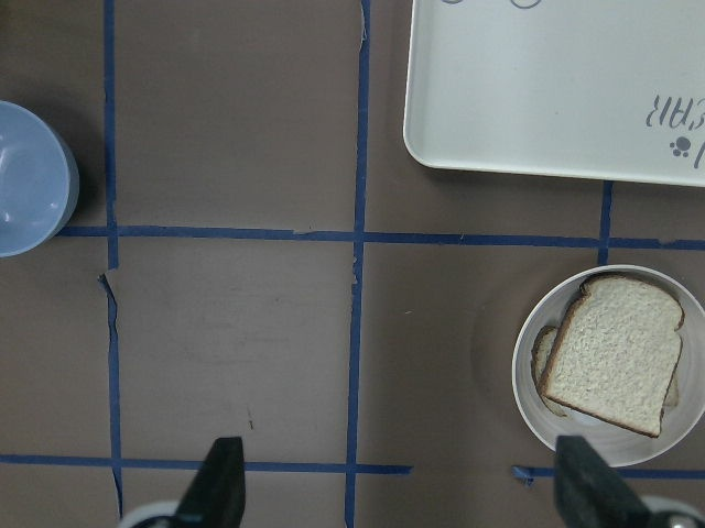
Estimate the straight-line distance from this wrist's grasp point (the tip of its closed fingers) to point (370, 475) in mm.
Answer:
397

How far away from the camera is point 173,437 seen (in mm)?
518

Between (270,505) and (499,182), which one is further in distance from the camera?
(270,505)

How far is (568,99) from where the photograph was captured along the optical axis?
485 millimetres

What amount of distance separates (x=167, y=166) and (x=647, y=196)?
0.465 meters

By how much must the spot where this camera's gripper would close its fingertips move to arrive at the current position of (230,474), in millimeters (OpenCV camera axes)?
(-45, -3, -28)

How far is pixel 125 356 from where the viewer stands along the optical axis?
0.509 m

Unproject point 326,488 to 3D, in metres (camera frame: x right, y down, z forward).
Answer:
(-0.030, 0.230, 0.526)

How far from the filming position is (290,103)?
0.485m

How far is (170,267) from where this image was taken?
0.500 meters

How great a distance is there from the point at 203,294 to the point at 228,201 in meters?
0.094

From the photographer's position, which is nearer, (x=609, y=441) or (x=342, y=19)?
(x=342, y=19)

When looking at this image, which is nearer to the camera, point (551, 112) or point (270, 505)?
point (551, 112)

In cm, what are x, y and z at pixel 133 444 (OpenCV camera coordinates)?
(-22.5, 18.2, 51.9)

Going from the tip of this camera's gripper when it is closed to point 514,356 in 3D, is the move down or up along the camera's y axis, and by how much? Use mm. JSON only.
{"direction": "down", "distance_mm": 28}

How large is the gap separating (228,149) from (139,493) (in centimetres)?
36.3

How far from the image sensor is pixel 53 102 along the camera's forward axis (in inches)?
19.02

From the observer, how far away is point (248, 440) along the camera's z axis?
52.0cm

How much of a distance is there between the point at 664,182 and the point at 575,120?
0.103 m

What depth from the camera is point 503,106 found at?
19.09 inches

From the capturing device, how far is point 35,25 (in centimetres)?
47.6

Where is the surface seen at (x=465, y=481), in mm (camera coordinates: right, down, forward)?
(113, 222, 526)

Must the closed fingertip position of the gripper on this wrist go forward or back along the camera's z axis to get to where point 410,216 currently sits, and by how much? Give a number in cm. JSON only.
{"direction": "forward", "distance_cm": 33.7}

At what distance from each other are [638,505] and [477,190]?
16.05 inches

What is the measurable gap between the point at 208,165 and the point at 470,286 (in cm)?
28.1
